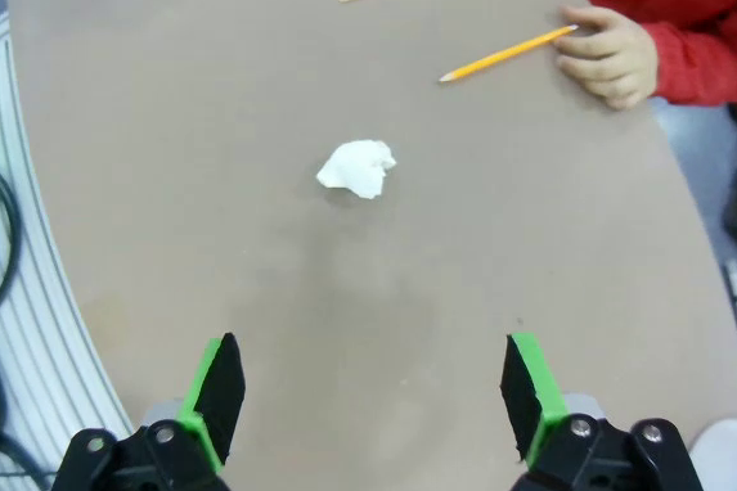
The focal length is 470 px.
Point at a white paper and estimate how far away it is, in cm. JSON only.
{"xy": [358, 165], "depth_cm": 35.7}
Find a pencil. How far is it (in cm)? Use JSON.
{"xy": [498, 57], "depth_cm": 41.8}
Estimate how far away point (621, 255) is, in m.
0.413
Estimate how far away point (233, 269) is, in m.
0.364
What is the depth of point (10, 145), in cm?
47.8
